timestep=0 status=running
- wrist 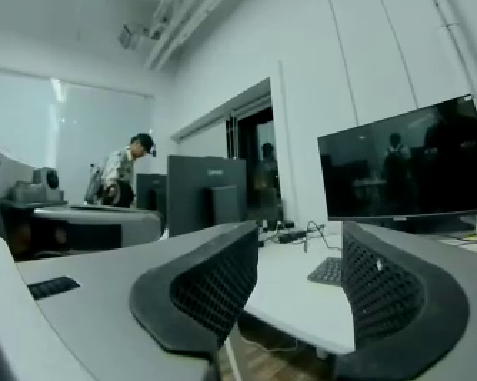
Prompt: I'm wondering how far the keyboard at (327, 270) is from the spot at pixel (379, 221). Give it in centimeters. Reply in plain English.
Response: About 26.8 centimeters, straight-line.

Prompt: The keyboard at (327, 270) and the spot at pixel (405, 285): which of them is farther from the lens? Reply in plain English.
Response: The keyboard at (327, 270) is farther.

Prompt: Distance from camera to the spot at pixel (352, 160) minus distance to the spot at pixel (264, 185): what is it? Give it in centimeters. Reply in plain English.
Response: Looks like -113.1 centimeters.

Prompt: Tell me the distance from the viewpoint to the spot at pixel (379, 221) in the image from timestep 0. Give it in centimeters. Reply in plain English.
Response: Close to 70.0 centimeters.

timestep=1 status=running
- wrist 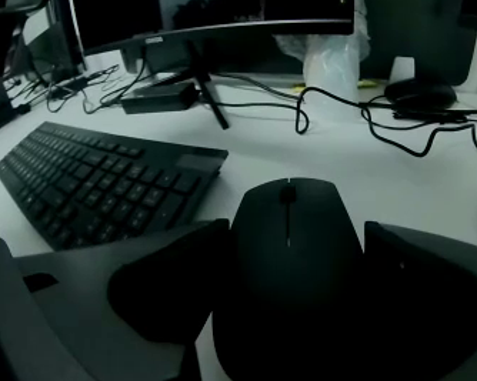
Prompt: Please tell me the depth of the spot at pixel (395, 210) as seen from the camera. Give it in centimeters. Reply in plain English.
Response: Its depth is about 13.9 centimeters.

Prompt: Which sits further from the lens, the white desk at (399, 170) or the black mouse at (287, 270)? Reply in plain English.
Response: The white desk is further.

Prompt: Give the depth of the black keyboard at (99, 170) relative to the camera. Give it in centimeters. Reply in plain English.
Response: About 20.5 centimeters.

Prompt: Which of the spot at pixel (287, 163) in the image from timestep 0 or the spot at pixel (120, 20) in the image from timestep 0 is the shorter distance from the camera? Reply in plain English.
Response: The spot at pixel (287, 163) in the image from timestep 0 is in front.

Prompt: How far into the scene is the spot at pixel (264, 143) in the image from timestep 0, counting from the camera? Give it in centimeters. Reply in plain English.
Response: Maybe 182.8 centimeters.

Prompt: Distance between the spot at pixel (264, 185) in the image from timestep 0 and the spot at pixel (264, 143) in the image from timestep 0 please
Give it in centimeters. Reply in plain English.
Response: 36.9 centimeters or so.

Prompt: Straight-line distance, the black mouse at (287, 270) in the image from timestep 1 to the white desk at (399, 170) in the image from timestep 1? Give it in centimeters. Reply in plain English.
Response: Around 14.5 centimeters, point to point.

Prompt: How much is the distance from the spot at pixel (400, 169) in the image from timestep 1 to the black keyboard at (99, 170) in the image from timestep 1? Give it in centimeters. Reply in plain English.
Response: Around 28.2 centimeters, point to point.

